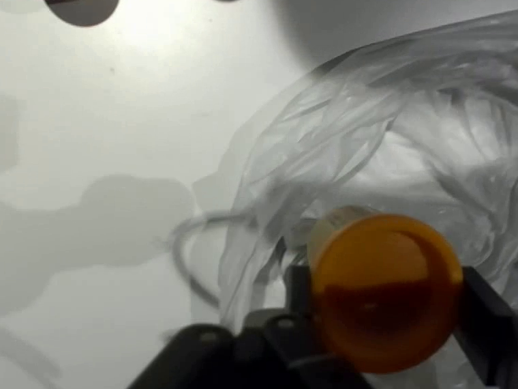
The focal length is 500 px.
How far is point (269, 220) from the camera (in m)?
0.313
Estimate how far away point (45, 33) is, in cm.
33.7
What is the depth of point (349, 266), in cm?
15.6
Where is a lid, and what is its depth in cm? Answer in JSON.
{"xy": [387, 268], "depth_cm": 15.9}
